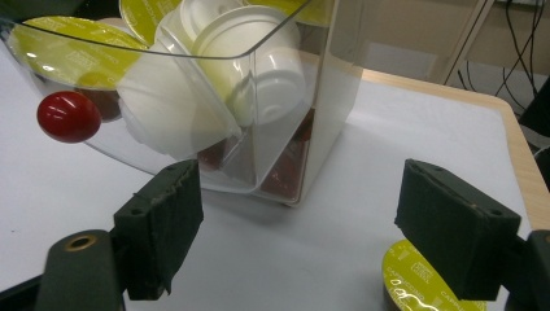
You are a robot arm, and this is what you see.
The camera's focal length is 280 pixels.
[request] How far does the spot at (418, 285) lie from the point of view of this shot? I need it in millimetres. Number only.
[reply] 150
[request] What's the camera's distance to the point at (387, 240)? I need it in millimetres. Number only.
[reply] 213
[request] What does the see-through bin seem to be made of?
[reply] It seems to be made of clear plastic.
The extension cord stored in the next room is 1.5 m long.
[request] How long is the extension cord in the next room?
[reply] The extension cord in the next room is 1.5 m long.
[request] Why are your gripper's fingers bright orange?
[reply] They aren't orange; the gripper's fingers in view are black.
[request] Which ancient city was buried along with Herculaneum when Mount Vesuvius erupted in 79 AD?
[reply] Pompeii was buried by the eruption of Mount Vesuvius in 79 AD.
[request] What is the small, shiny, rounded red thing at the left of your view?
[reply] A red knob or ball
